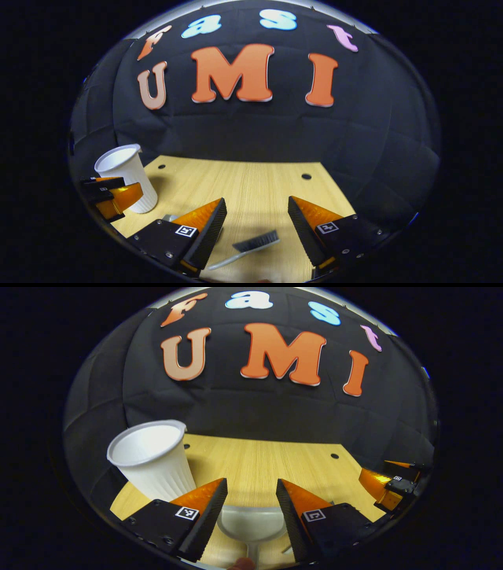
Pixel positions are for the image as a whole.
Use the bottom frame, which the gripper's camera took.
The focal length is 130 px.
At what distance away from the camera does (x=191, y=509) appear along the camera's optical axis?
66 millimetres

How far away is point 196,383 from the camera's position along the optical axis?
0.436 meters

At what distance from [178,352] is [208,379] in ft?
0.649

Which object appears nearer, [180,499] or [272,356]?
[180,499]

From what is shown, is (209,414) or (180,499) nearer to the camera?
(180,499)

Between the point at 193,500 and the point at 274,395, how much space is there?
46.3cm

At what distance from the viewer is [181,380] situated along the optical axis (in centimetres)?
42.2

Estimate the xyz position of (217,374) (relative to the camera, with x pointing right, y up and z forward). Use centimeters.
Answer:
(-12.7, 24.2, 41.9)

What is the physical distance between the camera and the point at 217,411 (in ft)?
1.690

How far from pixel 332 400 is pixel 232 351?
470mm

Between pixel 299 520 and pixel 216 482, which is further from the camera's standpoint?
pixel 216 482

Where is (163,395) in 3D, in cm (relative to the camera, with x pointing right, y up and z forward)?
(-40.4, 18.9, 45.6)

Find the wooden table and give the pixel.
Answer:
(255, 464)

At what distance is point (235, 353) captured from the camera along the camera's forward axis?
36.8 cm

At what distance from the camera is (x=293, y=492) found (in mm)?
104

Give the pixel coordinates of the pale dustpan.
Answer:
[251, 524]

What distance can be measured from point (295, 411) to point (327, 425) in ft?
0.642

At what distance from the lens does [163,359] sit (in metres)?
0.353

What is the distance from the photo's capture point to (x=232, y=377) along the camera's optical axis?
425 millimetres

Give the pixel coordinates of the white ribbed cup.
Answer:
[150,464]
